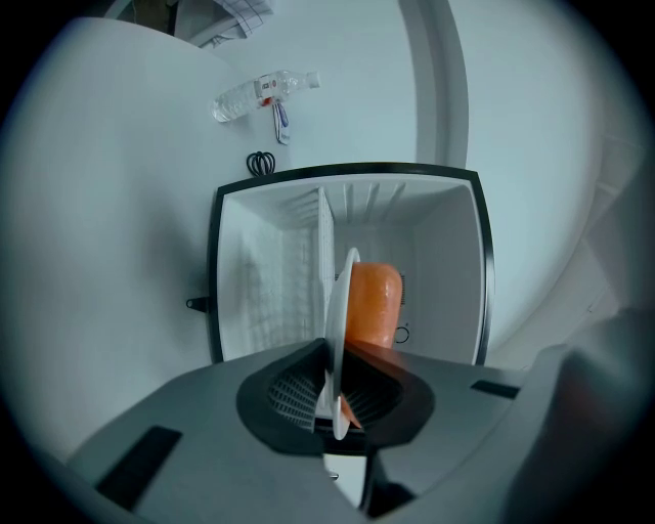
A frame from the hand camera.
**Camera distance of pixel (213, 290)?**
22.4 centimeters

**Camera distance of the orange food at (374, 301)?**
10.9 centimeters

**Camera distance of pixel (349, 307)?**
11.1 centimeters

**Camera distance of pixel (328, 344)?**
10.1 centimeters

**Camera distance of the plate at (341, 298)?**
10.0 centimeters

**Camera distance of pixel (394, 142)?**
54.0 centimeters

